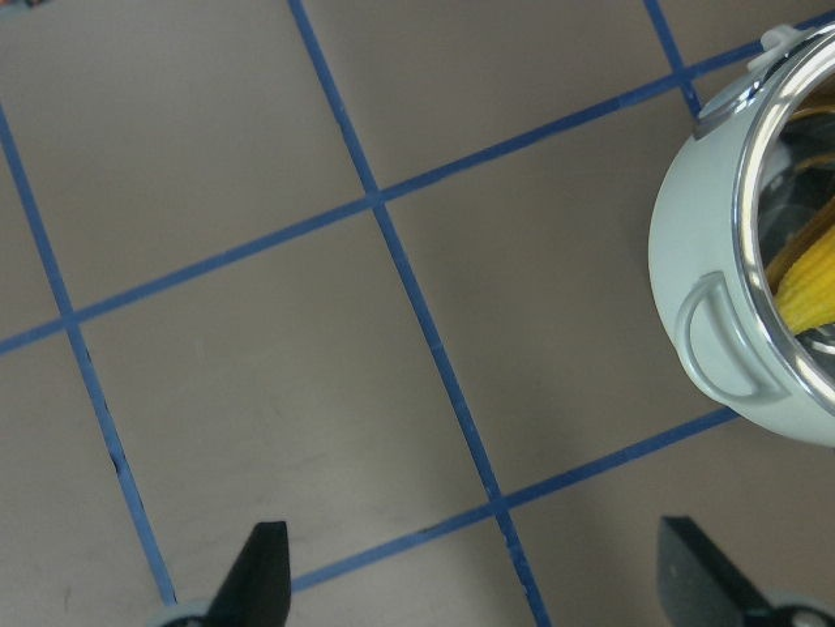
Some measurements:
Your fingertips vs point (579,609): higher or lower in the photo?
higher

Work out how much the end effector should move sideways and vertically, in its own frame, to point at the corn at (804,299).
right by 21.1 cm, then up by 4.6 cm

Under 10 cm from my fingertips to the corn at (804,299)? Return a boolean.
false

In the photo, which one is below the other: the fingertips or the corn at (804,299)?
the fingertips

